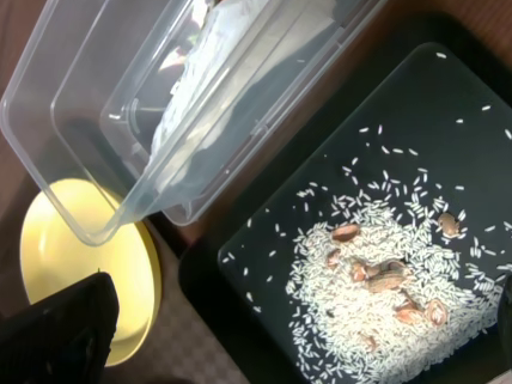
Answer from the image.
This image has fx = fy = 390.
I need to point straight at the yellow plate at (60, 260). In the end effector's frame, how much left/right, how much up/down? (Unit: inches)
Left by 10.2 inches, down by 7.5 inches.
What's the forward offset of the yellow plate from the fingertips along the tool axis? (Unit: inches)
10.2 inches.
